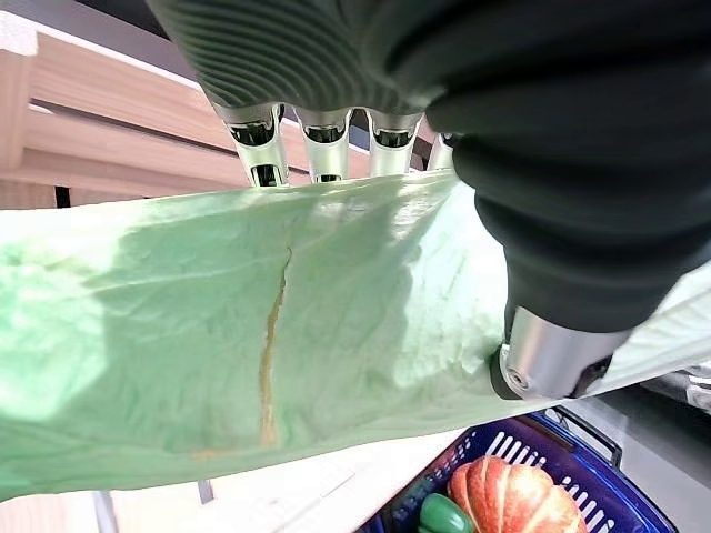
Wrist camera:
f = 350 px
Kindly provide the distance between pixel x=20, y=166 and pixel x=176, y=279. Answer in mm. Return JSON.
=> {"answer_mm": 302}
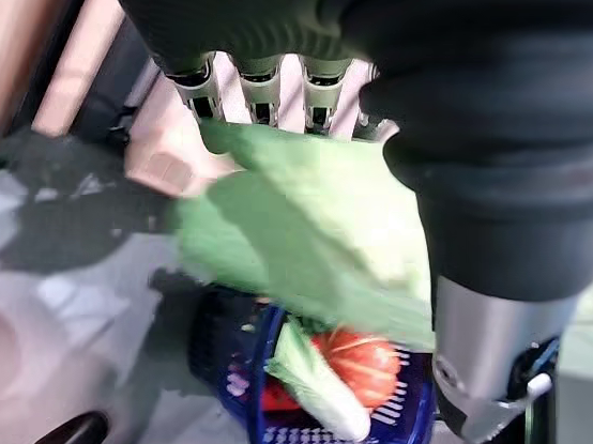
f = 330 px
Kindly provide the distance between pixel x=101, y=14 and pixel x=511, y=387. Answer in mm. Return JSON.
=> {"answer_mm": 276}
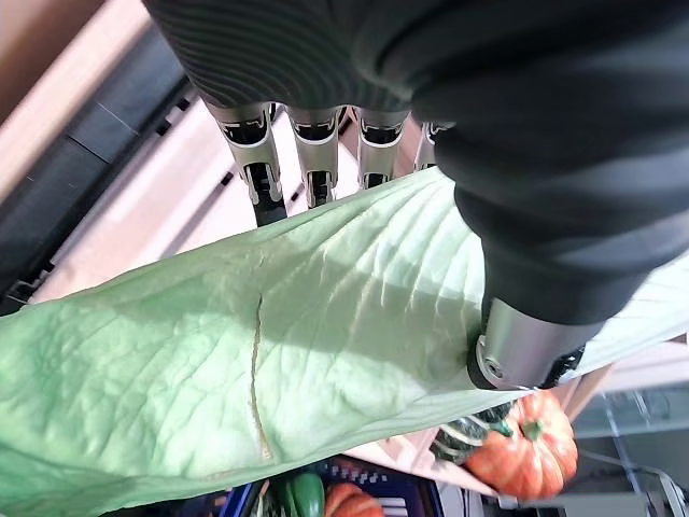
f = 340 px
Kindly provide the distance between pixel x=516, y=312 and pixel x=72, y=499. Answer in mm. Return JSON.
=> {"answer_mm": 117}
